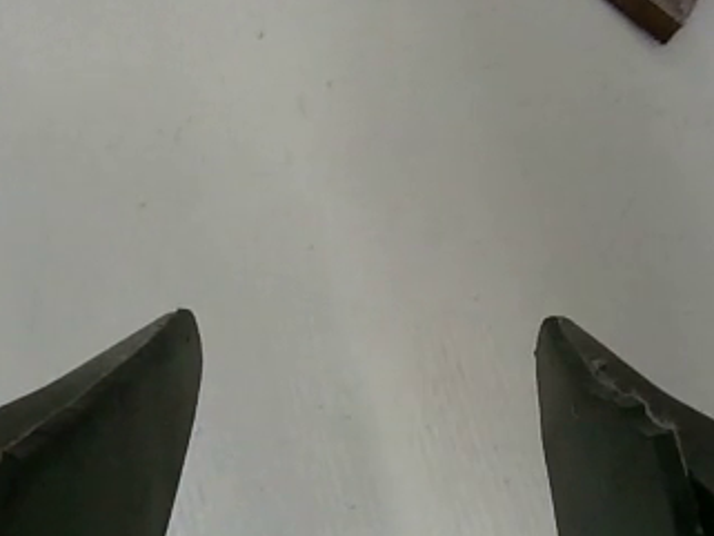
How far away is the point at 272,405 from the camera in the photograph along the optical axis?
0.354 metres

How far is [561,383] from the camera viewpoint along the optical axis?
0.129 metres

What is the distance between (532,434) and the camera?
35.3 centimetres

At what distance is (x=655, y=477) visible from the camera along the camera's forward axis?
3.20 inches

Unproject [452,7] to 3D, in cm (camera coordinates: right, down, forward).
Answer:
(4.3, -11.6, 38.2)

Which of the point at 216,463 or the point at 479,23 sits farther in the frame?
the point at 479,23

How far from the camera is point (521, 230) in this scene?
0.366 meters

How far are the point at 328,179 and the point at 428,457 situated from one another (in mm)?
122

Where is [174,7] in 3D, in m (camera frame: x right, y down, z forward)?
(-0.079, -0.114, 0.380)

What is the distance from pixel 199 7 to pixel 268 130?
64 mm

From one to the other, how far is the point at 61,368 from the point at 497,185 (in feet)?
0.635

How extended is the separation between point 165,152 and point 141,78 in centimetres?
3.5

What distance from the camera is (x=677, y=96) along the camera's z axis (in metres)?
0.375

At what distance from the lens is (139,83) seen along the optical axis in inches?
14.76

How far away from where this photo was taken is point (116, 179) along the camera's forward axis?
36.8 centimetres

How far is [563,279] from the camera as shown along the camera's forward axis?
0.363 metres

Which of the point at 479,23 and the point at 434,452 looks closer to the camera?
the point at 434,452

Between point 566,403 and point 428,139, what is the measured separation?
0.258 meters

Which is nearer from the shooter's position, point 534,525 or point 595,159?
point 534,525

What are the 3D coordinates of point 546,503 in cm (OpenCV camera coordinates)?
(7.6, 9.4, 34.8)

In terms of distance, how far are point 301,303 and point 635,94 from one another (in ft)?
0.564
